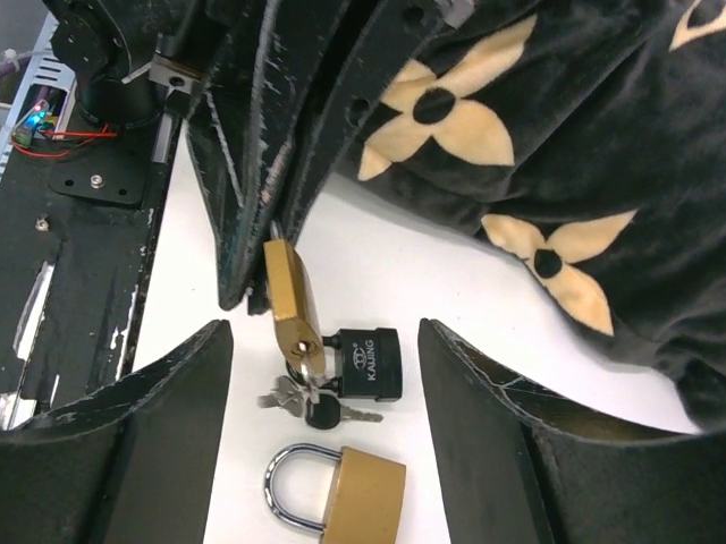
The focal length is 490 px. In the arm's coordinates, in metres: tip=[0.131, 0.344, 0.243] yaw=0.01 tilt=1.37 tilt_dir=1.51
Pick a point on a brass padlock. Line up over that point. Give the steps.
Brass padlock: at (364, 499)
Going straight down, the gripper lands at: (324, 330)
Gap right in the image ≈ 0.095 m
Gap up in the image ≈ -0.039 m
Image right, in the arm's axes = (cos(yaw), sin(yaw)) = (cos(0.01), sin(0.01)) = (1.000, 0.010)
Image up, in the arm's axes = (-sin(yaw), cos(yaw)) = (-0.010, 1.000)
Move = gap right × image right + gap up × image up = 0.095 × (1.000, 0.010) + (-0.039) × (-0.010, 1.000) = (0.095, -0.038) m
New position = tip + move = (0.131, 0.344) + (0.095, -0.038) = (0.226, 0.306) m
Length of the move = √(0.095² + (-0.038)²) = 0.102 m
Lined up already (within 0.02 m)? 0.102 ≥ 0.02, so no
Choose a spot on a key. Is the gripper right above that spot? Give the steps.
Key: at (328, 413)
Going straight down, the gripper lands at: (324, 330)
Gap right in the image ≈ 0.071 m
Gap up in the image ≈ 0.021 m (measured in the arm's xy plane; from this camera angle, the point appears below the landing spot)
Image right, in the arm's axes = (cos(yaw), sin(yaw)) = (cos(0.01), sin(0.01)) = (1.000, 0.010)
Image up, in the arm's axes = (-sin(yaw), cos(yaw)) = (-0.010, 1.000)
Move = gap right × image right + gap up × image up = 0.071 × (1.000, 0.010) + 0.021 × (-0.010, 1.000) = (0.071, 0.022) m
New position = tip + move = (0.131, 0.344) + (0.071, 0.022) = (0.202, 0.366) m
Length of the move = √(0.071² + 0.022²) = 0.074 m
Lined up (within 0.02 m)? 0.074 ≥ 0.02, so no
